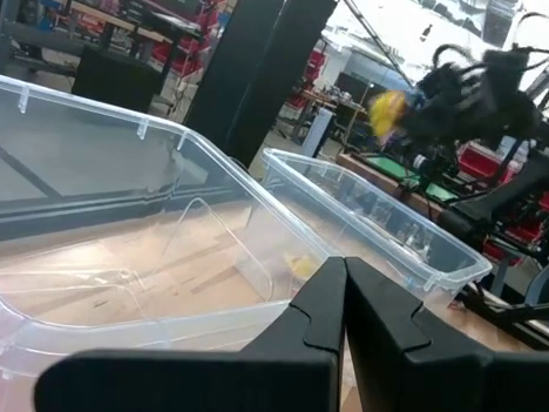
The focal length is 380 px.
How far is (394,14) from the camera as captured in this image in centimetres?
448.3

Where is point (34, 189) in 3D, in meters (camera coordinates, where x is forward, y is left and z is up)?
(0.386, 0.228, 0.016)

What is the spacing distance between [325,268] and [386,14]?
5176mm

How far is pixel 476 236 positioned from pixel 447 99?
11.01 inches

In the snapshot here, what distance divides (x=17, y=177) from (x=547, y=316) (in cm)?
81.6

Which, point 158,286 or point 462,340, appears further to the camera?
point 158,286

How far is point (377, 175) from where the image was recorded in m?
1.880

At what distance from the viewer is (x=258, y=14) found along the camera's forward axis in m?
2.721

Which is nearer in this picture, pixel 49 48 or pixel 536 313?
pixel 536 313

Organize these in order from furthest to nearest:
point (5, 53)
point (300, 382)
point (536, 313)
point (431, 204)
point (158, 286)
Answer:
point (5, 53), point (431, 204), point (536, 313), point (158, 286), point (300, 382)

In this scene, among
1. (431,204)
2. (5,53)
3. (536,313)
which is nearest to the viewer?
(536,313)

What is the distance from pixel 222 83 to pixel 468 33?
3.194 m

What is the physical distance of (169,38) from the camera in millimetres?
3658

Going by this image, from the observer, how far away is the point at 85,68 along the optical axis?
3.143 metres

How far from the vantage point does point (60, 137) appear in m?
0.379

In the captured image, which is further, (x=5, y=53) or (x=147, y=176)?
(x=5, y=53)

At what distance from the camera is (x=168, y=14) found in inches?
145.31

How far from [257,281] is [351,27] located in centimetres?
470.7

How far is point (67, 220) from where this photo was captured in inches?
16.25

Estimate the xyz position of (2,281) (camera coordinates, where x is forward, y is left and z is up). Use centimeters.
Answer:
(32.2, 21.4, -6.0)

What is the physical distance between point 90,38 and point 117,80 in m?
0.401

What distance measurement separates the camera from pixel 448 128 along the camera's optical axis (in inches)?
19.98

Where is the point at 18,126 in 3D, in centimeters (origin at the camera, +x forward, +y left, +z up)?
(35.3, 22.2, 6.9)
